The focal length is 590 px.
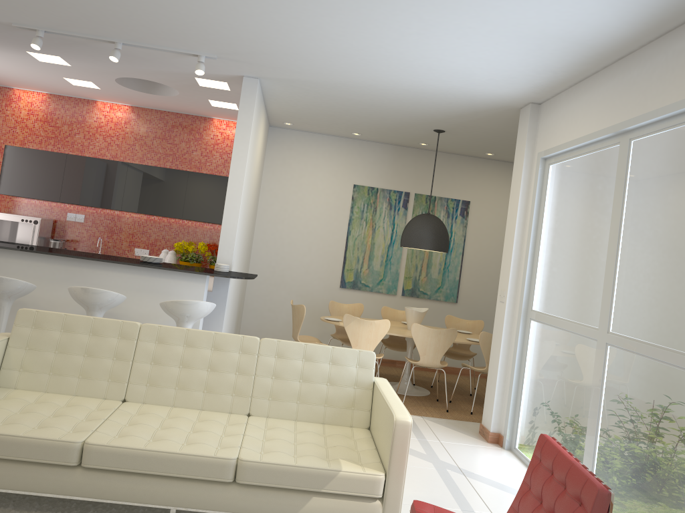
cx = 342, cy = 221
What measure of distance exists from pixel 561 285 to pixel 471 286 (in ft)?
12.8

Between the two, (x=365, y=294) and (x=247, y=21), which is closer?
(x=247, y=21)

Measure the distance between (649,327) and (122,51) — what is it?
5100 millimetres

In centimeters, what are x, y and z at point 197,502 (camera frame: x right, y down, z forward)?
(-74, 144, 303)

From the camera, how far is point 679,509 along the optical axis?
121 inches

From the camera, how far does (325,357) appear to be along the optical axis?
3942 mm

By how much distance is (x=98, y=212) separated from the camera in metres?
8.27

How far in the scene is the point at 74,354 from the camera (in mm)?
3770

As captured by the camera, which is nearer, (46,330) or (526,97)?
(46,330)

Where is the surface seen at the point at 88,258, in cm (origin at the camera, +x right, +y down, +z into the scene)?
(-220, 32, 512)

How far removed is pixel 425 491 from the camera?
4078mm

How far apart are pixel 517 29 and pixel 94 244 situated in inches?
256

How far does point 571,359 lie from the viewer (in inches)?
175

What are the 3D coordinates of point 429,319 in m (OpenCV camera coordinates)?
(1.27, 1.42, 8.59)

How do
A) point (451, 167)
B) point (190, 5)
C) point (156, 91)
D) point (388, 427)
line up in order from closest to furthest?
point (388, 427) → point (190, 5) → point (156, 91) → point (451, 167)

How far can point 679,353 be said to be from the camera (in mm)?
3250

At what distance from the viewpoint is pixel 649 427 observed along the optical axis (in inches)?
135

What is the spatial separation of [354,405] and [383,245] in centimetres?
479

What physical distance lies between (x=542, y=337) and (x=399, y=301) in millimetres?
3669

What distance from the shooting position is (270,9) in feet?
13.7

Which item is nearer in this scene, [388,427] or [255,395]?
[388,427]

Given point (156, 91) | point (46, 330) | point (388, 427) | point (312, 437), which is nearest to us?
point (388, 427)

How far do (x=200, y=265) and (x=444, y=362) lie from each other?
3461 millimetres
